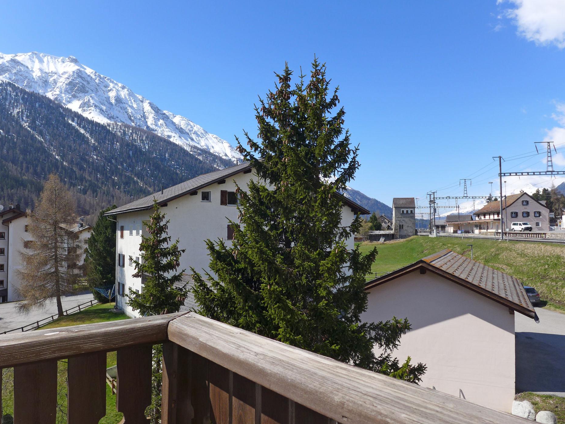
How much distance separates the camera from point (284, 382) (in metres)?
1.17

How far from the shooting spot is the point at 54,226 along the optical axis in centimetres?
3274

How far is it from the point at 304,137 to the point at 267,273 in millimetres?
4160

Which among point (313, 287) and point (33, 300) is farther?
point (33, 300)

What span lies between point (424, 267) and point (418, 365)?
372 centimetres

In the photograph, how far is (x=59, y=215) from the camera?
32.9 m

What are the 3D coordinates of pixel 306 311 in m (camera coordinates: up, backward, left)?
(-2.52, -9.21, -0.60)

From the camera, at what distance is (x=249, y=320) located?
364 inches

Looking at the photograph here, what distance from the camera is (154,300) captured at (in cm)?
1024

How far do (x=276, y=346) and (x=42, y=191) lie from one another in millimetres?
39424

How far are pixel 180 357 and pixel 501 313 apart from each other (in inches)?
492

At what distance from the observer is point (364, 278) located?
1008 cm

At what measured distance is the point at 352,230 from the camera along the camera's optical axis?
10517 mm

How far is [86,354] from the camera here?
1.45 m

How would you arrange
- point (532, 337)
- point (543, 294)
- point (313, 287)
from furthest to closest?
1. point (543, 294)
2. point (532, 337)
3. point (313, 287)

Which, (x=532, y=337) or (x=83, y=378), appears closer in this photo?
(x=83, y=378)

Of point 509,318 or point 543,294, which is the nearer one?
point 509,318

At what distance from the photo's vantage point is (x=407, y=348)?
1203cm

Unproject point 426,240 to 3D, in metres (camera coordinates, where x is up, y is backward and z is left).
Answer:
(-4.44, -57.63, -22.72)

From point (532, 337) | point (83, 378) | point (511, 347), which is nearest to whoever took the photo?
point (83, 378)

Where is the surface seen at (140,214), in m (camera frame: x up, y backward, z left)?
(-0.18, -26.45, 10.37)

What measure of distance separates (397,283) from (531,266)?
954 inches

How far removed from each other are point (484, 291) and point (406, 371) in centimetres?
465
